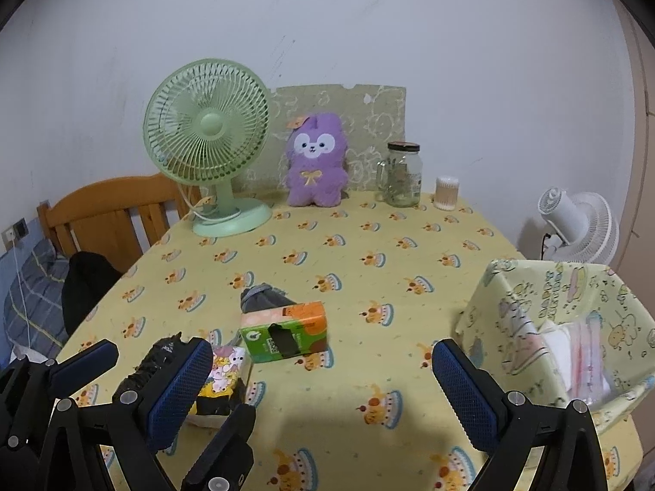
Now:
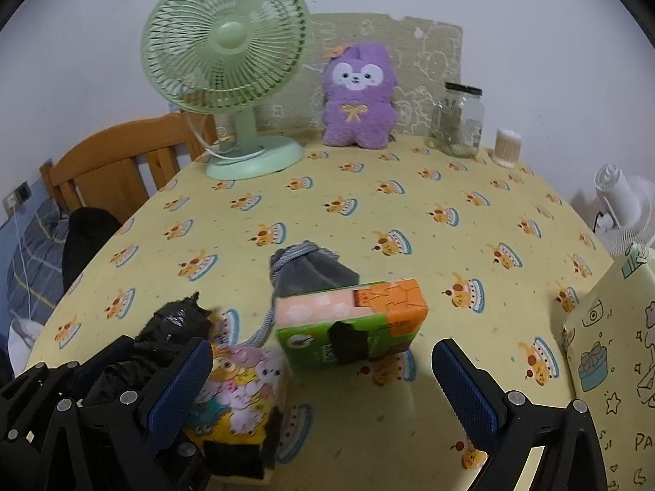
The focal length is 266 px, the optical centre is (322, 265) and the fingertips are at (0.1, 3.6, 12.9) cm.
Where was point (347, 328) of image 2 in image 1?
[279, 327]
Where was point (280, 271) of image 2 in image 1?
[246, 302]
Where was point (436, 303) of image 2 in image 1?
[353, 320]
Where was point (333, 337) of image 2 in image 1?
[271, 333]
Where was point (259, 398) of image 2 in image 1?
[230, 372]
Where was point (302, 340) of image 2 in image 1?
[255, 335]
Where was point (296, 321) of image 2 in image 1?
[251, 324]
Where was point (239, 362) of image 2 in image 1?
[219, 354]
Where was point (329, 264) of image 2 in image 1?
[276, 297]
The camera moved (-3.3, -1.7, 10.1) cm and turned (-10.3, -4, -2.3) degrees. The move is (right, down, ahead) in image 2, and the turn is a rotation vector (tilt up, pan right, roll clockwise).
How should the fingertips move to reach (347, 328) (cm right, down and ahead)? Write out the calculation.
In image 1: (279, 327)
Lens distortion: small
Without the rotation = (279, 327) rotated by (10.3, 4, 2.3) degrees = (297, 276)
Shift in y = 276 - 328 = -52 px
Pixels from centre = 276 - 265 = 11 px
Depth = (focal length · move down - pixels from centre · move ahead) / shift = (266 · (-1.7) - 11 · 10.1) / (-52) = (-452.2 - 111.1) / (-52) = -563.3 / (-52) = 10.8 cm
Right of the camera = (x - centre x) · depth / focal length = (347 - 322) · 10.8 / 266 = 1.0 cm
Down from the camera = (y - centre y) · depth / focal length = (328 - 265) · 10.8 / 266 = 2.6 cm
From the fingertips = (right, down, depth) - fingertips = (1.0, 2.6, 10.8) - (0.1, 3.6, 12.9) = (0.9, -1.0, -2.1) cm
If I closed now, would that point be between the fingertips? maybe
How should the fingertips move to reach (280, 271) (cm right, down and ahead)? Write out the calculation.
In image 1: (246, 302)
Lens distortion: too large to triangulate
Depth by eye ≈ 17.1 cm
Right of the camera = (x - centre x) · depth / focal length = (280 - 322) · 17.1 / 266 = -2.7 cm
Down from the camera = (y - centre y) · depth / focal length = (271 - 265) · 17.1 / 266 = 0.4 cm
From the fingertips = (right, down, depth) - fingertips = (-2.7, 0.4, 17.1) - (0.1, 3.6, 12.9) = (-2.8, -3.2, 4.2) cm
If I closed now, would that point be between the fingertips? no
